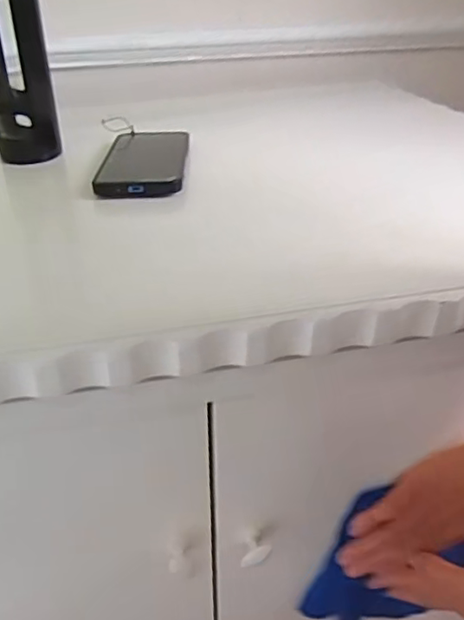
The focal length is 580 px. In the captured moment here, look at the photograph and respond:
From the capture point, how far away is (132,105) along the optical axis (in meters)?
0.814

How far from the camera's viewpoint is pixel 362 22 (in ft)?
2.926

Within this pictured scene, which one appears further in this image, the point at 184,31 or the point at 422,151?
the point at 184,31

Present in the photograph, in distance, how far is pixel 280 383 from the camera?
378mm

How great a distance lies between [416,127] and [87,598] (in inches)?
23.82

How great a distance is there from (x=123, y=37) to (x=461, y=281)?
2.067ft

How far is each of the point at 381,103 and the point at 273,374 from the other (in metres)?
0.558

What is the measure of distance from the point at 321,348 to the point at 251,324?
0.049 metres

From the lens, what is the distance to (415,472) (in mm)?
454

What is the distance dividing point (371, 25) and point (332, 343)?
725 mm

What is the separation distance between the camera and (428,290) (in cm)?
36.3

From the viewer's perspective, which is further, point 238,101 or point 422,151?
point 238,101

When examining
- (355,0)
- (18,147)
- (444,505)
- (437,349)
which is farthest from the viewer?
(355,0)

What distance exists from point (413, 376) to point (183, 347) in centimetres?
17.9

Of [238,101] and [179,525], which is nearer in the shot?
[179,525]

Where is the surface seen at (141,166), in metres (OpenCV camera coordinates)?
(-0.103, -0.162, 0.644)

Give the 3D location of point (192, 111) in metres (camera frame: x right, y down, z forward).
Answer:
(-0.061, -0.299, 0.870)

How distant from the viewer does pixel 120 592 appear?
1.590ft

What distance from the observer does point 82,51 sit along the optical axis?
79.6 cm

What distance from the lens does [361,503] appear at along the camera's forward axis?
47.2 centimetres

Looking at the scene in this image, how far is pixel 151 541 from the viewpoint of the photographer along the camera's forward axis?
18.07 inches

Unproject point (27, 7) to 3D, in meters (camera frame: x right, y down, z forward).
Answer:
(-0.195, -0.287, 0.536)

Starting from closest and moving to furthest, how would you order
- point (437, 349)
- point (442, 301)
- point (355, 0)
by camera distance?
point (442, 301)
point (437, 349)
point (355, 0)
